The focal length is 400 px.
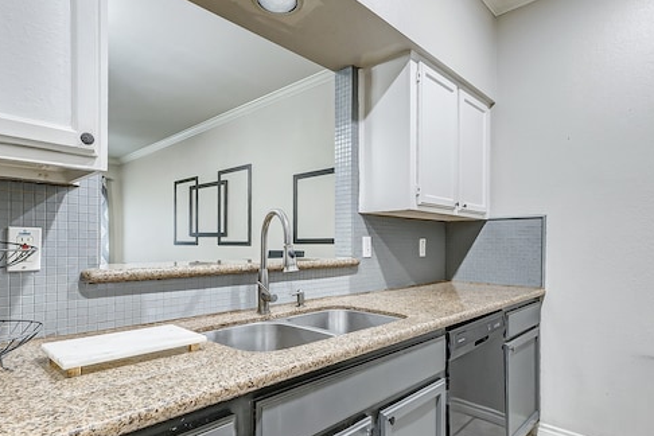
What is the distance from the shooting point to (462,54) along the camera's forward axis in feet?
7.62

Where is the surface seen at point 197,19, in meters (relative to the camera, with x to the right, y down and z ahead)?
(-0.80, -1.22, 2.54)

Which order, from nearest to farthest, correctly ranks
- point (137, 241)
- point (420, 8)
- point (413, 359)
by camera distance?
point (413, 359)
point (420, 8)
point (137, 241)

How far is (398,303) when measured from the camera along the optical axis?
1833 mm

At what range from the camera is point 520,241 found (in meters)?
2.53

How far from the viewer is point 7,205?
107 cm

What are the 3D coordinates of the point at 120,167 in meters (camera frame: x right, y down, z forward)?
(-3.47, -0.83, 6.72)

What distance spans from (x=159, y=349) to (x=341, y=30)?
1489 mm

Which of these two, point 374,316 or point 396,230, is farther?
point 396,230

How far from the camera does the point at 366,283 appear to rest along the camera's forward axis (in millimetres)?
2183

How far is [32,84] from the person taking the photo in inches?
34.1

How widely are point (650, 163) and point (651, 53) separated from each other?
1.88ft

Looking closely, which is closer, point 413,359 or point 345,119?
point 413,359

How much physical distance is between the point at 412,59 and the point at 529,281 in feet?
4.96

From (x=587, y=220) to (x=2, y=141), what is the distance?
2600 mm

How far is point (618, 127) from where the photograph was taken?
2.21 meters

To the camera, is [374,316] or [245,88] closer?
[374,316]

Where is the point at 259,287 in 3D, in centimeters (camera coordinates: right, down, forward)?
(-26, 27, 153)

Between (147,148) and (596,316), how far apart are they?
582cm

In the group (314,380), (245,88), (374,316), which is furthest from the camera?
(245,88)

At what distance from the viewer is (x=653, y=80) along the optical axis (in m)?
2.12

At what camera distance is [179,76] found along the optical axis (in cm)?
340

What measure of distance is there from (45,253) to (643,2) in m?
2.94
